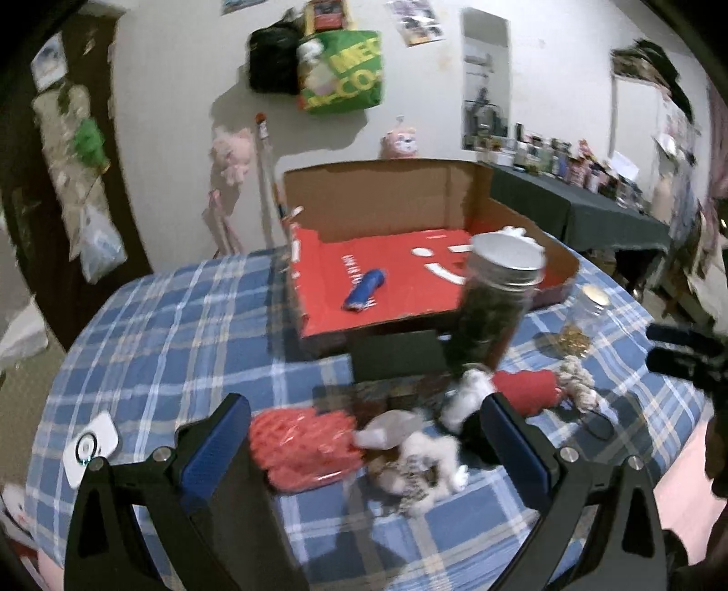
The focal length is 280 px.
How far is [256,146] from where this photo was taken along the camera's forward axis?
102.1 centimetres

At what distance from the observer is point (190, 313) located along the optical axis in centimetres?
33.4

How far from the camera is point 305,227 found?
442 millimetres

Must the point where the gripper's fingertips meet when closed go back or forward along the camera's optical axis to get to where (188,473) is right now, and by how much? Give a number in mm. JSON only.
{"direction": "back", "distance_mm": 74}

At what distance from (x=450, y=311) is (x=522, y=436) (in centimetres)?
19.4

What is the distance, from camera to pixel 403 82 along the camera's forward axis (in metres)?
0.934

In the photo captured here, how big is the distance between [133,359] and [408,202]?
493 millimetres

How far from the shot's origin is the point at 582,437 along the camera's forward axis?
0.178 meters

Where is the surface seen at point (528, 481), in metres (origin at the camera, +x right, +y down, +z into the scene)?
(0.049, 0.050, 0.062)

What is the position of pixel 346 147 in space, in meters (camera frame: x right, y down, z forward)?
(-0.082, -0.775, 1.114)

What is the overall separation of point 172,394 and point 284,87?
3.750ft

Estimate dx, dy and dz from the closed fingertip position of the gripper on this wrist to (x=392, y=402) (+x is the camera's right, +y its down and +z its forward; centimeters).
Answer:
(2.0, 2.7, 6.1)

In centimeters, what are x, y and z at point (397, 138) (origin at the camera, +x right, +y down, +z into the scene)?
(14.5, -78.7, 105.4)

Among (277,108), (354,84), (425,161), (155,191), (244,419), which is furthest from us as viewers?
(155,191)

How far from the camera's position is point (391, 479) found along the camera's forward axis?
6.01 inches

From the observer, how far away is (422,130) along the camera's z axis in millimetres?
1101

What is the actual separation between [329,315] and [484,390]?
0.590 ft

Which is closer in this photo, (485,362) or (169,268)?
(485,362)

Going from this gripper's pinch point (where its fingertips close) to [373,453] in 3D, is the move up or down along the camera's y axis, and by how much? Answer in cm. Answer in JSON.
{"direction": "down", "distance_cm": 6.2}

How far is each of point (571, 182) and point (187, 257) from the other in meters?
2.078

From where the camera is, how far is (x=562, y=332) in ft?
0.864

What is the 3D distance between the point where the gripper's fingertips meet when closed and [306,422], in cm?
6.0

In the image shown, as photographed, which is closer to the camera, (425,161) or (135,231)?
(425,161)

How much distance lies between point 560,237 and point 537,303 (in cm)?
73.8

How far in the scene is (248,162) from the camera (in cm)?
101.5

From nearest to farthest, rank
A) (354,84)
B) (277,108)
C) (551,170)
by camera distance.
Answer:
(354,84) → (277,108) → (551,170)

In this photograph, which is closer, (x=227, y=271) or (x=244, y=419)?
(x=244, y=419)
